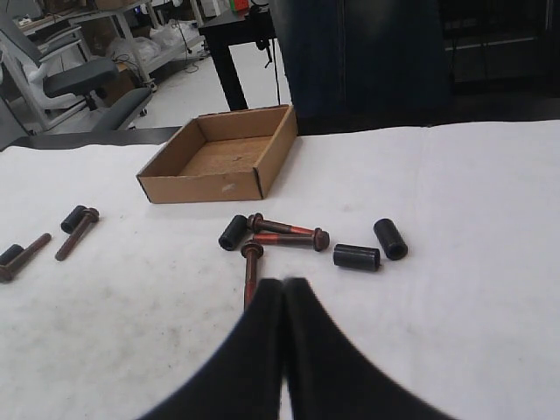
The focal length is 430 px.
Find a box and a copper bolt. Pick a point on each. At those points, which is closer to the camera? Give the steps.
Box: at (226, 157), depth ≈ 56.7 cm
Copper bolt: at (319, 240), depth ≈ 36.3 cm
Compare the depths: 36.3 < 56.7
Closer: copper bolt
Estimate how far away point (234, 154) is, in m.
0.566
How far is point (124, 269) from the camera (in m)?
0.420
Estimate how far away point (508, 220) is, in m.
0.346
